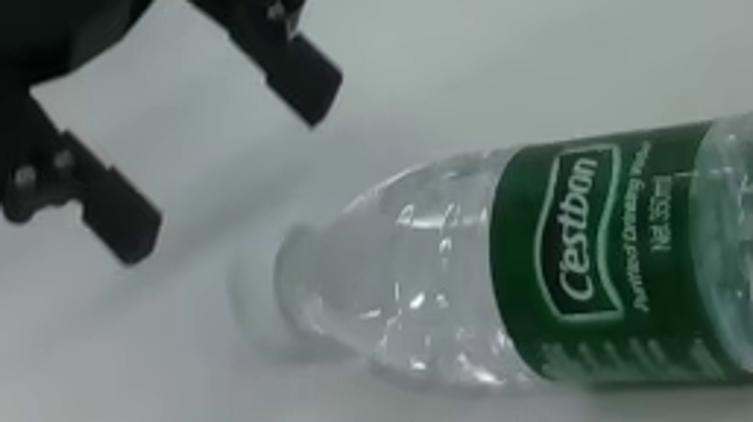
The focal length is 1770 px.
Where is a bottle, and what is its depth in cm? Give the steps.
Location: (725, 250)
Opposite edges: (548, 146), (583, 381)
Apparent size = sqrt((583 - 548)^2 + (381 - 146)^2) = 238 px
Actual size: about 5.6 cm
Depth = focal length * actual size / apparent size = 1770 * 5.6 / 238 = 41.6 cm
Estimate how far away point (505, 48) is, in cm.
61.6
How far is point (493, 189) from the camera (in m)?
0.44
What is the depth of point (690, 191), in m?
0.40
